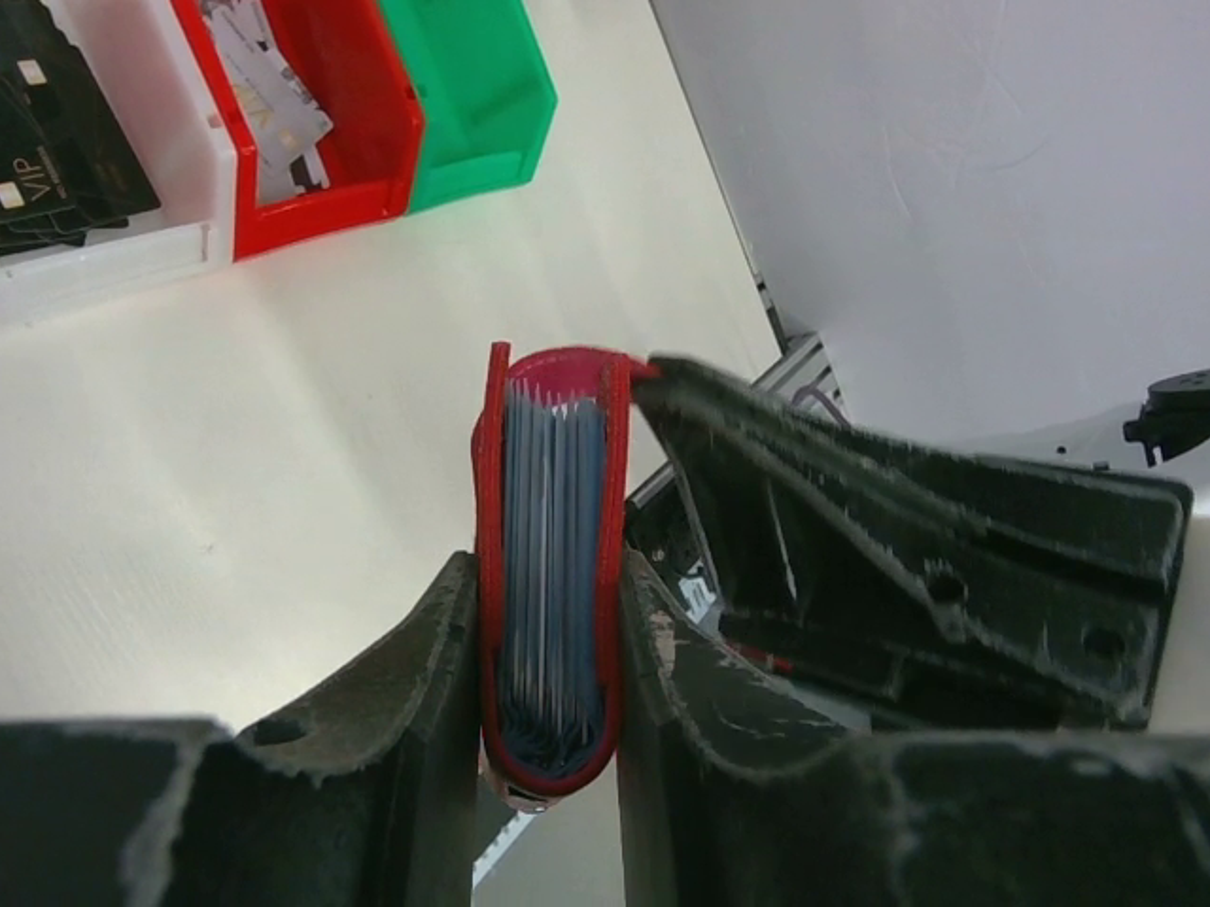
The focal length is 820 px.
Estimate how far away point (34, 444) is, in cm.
37.8
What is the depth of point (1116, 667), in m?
0.17
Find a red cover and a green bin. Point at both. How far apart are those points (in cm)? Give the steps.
Red cover: pixel (577, 369), depth ≈ 13.8 cm
Green bin: pixel (477, 95), depth ≈ 56.8 cm
Offset across the image ≈ 24.5 cm
Depth offset = 56.8 - 13.8 = 43.0 cm
Distance = sqrt(offset across the image^2 + depth offset^2) = sqrt(24.5^2 + 43.0^2) = 49.5 cm
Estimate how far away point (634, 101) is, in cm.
73.1
